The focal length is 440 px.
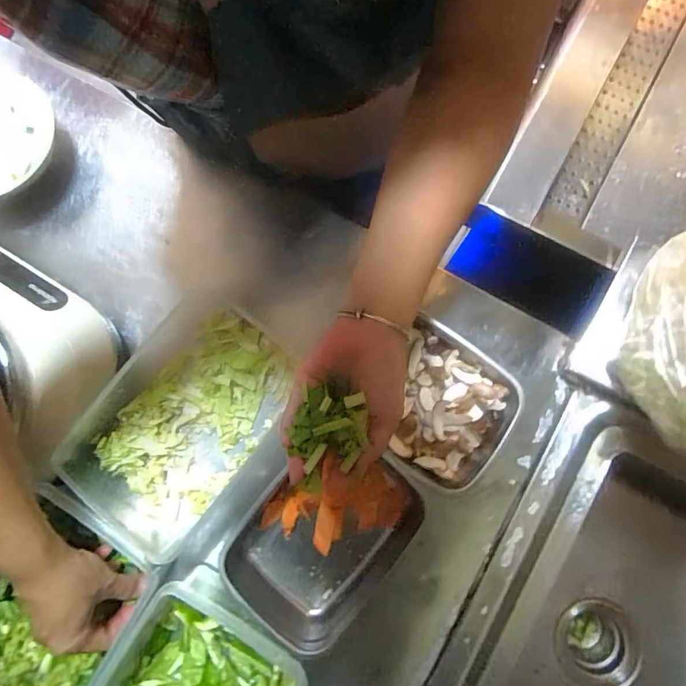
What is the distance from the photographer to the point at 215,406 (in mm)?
472

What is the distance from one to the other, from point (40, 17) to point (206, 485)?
1.324 ft

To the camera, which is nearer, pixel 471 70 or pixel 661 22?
pixel 471 70

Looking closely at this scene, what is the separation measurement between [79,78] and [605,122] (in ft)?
2.158

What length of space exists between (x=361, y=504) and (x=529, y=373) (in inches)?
8.71

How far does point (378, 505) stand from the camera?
458 mm

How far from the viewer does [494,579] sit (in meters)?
0.455

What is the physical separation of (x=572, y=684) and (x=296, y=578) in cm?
48.5

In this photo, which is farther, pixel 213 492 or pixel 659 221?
pixel 659 221

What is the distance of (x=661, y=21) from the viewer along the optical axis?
541 millimetres

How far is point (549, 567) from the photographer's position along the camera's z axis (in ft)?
1.505

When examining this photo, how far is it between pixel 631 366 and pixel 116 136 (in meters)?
0.618

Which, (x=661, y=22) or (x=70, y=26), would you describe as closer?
(x=70, y=26)

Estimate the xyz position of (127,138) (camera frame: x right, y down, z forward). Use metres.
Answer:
(-0.261, -0.249, 0.512)

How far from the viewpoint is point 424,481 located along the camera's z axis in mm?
422

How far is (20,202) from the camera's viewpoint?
1.663 ft

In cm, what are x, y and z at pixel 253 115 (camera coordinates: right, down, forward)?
(-5.9, -15.0, 27.8)

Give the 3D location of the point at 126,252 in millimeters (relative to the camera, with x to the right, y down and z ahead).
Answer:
(-254, -108, 507)

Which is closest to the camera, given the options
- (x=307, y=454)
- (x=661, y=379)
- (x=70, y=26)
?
(x=70, y=26)

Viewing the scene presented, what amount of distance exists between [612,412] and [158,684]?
0.521 meters

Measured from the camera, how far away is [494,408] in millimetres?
449

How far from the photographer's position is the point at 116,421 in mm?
466

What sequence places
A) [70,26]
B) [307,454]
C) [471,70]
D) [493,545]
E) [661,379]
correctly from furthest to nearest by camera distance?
[493,545], [661,379], [307,454], [471,70], [70,26]
